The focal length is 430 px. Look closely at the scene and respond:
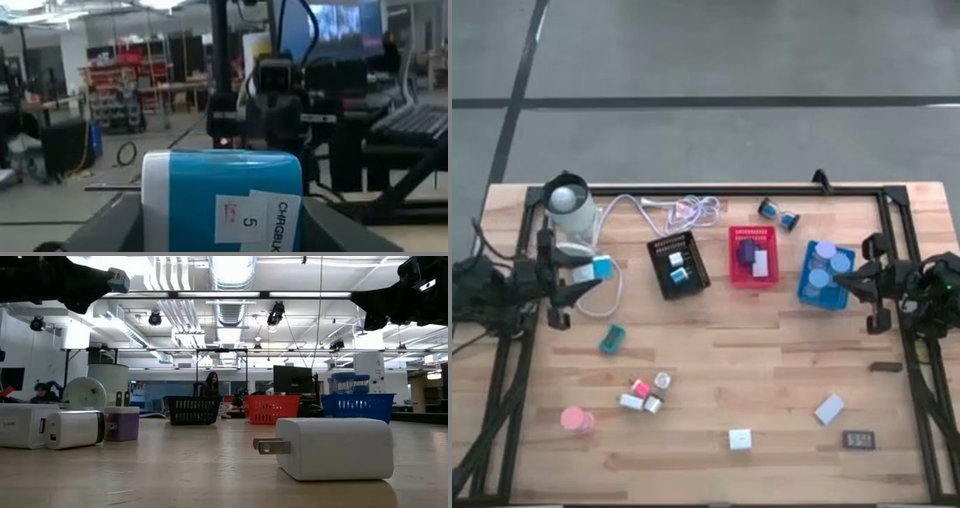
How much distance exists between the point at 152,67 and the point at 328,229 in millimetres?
4317

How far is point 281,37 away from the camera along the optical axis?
2.938ft

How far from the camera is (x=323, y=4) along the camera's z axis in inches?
42.43

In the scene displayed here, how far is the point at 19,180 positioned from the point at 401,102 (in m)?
3.120

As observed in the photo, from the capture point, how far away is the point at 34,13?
4.240m

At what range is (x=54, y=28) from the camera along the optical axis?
4290mm

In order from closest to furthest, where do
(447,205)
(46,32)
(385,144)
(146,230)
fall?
(146,230) → (447,205) → (385,144) → (46,32)

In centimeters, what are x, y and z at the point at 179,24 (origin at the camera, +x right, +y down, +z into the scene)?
(-46.5, -104.3, 440.2)

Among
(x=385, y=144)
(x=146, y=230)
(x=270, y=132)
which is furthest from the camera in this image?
(x=385, y=144)

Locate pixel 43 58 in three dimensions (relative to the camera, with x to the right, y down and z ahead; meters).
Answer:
(-1.887, -0.701, 4.280)

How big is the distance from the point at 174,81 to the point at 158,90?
187 millimetres

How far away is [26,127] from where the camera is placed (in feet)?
11.403

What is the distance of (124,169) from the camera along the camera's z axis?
3466 millimetres

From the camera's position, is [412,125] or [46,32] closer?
[412,125]

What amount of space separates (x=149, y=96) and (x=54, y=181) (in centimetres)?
139.5

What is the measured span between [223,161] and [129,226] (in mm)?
29

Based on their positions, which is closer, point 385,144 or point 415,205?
point 415,205

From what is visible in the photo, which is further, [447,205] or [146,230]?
[447,205]

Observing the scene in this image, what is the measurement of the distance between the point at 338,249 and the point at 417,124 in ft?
3.204

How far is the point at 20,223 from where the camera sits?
2509 millimetres

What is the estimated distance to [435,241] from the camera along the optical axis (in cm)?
62.6

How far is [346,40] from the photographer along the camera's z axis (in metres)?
1.163

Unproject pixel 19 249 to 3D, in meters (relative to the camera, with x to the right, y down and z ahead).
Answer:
(-1.101, 0.665, 2.164)
